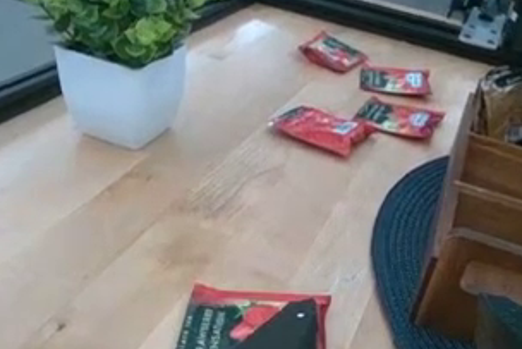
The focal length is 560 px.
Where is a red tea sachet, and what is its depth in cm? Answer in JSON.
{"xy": [402, 121], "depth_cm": 51.7}
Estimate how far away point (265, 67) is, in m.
0.575
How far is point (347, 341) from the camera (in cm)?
29.7
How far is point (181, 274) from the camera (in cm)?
31.6
